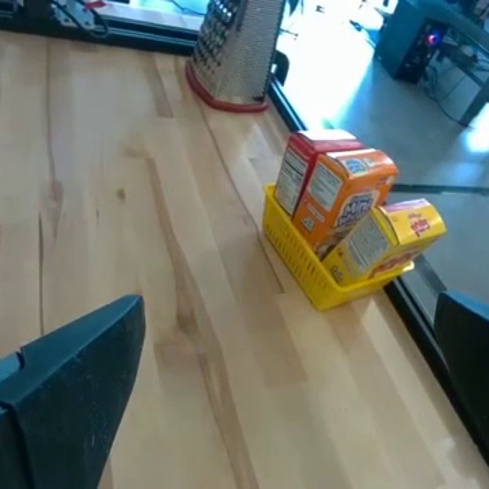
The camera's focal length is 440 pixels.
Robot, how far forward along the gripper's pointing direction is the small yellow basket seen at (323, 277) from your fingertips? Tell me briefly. About 296 millimeters along the axis.
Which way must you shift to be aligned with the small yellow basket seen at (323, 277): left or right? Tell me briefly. Right, I think.
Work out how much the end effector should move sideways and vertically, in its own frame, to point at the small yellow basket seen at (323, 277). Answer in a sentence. It's 52 millimeters right and 130 millimeters down.
